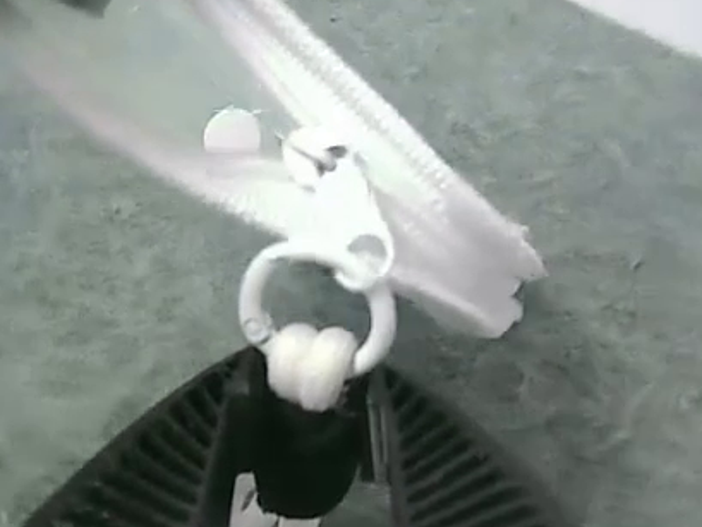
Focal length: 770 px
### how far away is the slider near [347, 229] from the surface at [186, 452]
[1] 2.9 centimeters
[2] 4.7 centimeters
[2]

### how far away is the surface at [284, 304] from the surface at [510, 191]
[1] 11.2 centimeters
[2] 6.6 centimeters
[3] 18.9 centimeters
[1]

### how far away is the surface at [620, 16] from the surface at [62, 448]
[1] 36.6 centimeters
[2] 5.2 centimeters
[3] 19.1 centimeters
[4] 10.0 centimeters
[1]

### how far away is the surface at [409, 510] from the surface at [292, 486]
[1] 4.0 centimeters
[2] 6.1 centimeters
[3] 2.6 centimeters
[1]

